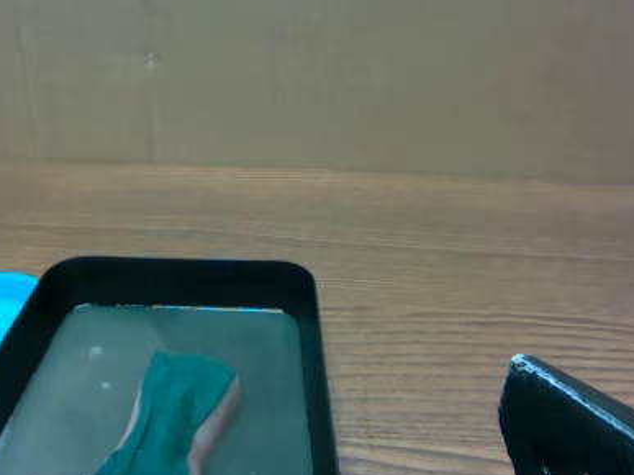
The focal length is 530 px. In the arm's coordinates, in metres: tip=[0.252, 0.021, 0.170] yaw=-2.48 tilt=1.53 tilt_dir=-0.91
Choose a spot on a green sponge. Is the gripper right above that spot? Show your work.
Green sponge: pixel (185, 405)
Spot straight below the gripper: below the image
Gap right in the image ≈ -0.030 m
Gap up in the image ≈ 0.129 m
Image right, in the arm's axes = (cos(yaw), sin(yaw)) = (cos(-2.48), sin(-2.48)) = (-0.789, -0.614)
Image up, in the arm's axes = (-sin(yaw), cos(yaw)) = (0.614, -0.789)
Move = gap right × image right + gap up × image up = -0.030 × (-0.789, -0.614) + 0.129 × (0.614, -0.789) = (0.103, -0.083) m
Goal = tip + move = (0.252, 0.021) + (0.103, -0.083) = (0.355, -0.062) m
Length of the move = √(0.103² + (-0.083)²) = 0.132 m
Lined up (within 0.02 m)? 0.132 ≥ 0.02, so no
